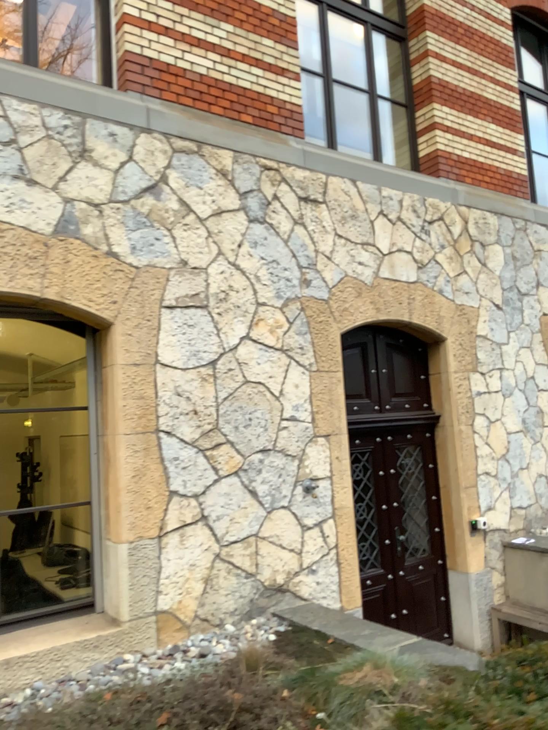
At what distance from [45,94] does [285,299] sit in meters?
2.11

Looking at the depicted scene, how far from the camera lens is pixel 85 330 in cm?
387

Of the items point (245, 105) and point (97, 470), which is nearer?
point (97, 470)

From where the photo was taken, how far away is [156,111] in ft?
13.7

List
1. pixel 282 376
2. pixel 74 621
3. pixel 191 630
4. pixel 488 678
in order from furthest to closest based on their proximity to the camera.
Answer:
pixel 282 376 > pixel 191 630 > pixel 74 621 > pixel 488 678

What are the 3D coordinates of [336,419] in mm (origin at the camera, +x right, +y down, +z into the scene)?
(508, 493, 4770)

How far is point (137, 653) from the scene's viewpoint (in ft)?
11.5

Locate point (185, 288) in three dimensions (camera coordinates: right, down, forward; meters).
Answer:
(-0.60, -0.48, 4.13)

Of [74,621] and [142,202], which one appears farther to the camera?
[142,202]

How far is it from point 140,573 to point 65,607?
1.71 ft

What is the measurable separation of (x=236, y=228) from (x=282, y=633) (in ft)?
9.11

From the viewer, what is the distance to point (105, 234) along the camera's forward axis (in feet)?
12.6

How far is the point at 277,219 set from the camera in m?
4.66

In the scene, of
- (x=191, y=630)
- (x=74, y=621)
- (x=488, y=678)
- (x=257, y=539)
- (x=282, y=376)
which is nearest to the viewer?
(x=488, y=678)

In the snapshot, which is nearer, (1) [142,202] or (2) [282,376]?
(1) [142,202]

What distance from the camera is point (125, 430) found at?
3.79 metres

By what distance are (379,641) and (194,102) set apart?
387 centimetres

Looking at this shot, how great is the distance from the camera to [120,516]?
3.77 m

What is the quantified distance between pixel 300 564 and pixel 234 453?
0.99 m

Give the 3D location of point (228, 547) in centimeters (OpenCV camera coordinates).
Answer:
(-30, 129, 407)

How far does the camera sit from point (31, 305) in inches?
141

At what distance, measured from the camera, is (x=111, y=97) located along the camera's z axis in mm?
4066

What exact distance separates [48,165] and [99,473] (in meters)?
1.94
